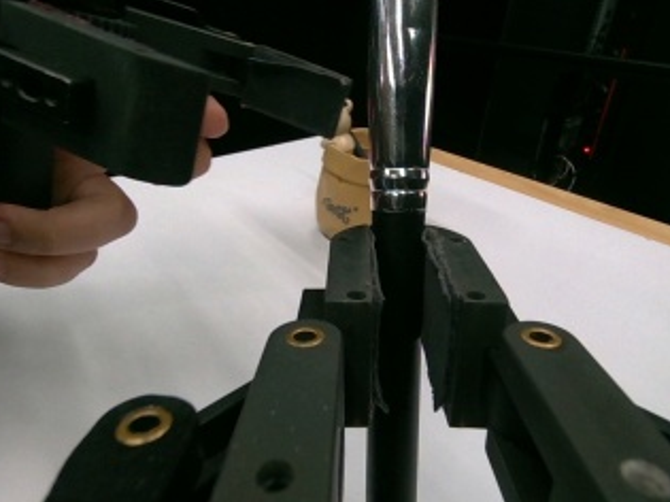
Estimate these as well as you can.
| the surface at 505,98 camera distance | 1376mm |
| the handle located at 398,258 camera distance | 85mm |
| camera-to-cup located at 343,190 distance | 330mm |
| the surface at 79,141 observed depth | 94mm |
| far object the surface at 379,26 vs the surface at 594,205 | The surface at 594,205 |
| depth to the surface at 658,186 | 1470mm |
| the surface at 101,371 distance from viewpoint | 241mm |
